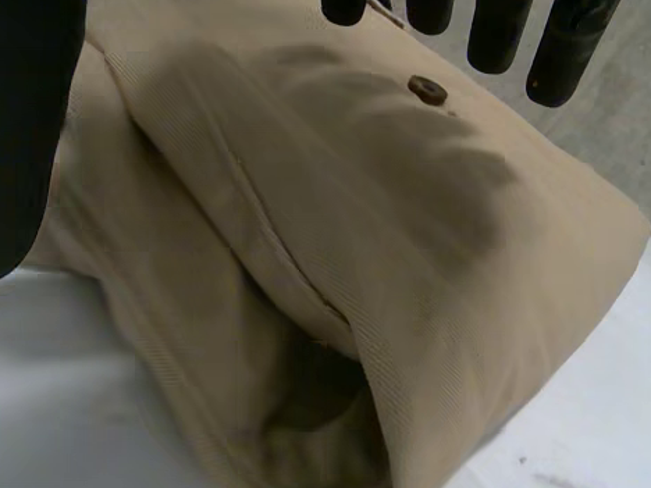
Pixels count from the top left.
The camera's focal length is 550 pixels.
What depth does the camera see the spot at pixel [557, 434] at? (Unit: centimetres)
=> 18.3 cm
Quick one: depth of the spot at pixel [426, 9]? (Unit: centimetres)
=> 14.8 cm
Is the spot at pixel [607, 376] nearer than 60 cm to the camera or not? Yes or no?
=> yes
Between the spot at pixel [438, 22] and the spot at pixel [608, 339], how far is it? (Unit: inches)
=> 7.6 in
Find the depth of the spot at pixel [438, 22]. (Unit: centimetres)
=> 15.3 cm
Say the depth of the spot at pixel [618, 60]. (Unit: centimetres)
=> 59.4 cm
